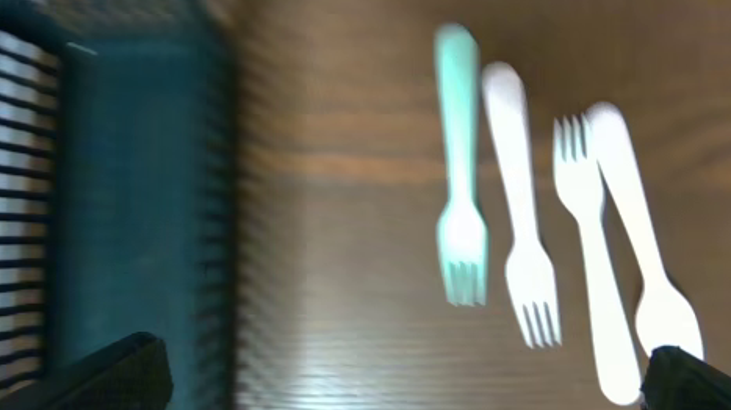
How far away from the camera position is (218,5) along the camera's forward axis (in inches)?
12.42

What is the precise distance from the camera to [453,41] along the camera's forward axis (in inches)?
11.74

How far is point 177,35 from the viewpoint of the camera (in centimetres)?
30.0

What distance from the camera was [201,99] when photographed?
0.860 ft

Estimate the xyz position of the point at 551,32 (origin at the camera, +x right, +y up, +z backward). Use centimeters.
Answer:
(11.1, 10.3, -29.3)

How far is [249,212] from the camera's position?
306 mm

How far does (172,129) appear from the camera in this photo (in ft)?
1.010

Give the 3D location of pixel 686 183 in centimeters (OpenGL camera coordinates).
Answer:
(18.6, 1.2, -28.0)

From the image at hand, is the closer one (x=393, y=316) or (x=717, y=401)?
(x=717, y=401)

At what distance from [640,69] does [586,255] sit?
0.378 feet

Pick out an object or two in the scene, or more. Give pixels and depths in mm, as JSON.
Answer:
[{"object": "forks", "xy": [514, 196], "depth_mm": 289}]

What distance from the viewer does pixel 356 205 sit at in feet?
0.983

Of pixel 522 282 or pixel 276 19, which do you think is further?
pixel 276 19

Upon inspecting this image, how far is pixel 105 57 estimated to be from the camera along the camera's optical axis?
1.038 ft

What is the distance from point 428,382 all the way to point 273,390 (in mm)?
89

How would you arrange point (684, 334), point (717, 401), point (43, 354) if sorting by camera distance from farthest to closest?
point (43, 354) > point (684, 334) > point (717, 401)

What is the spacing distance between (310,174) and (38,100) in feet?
0.522

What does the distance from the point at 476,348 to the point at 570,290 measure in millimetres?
63
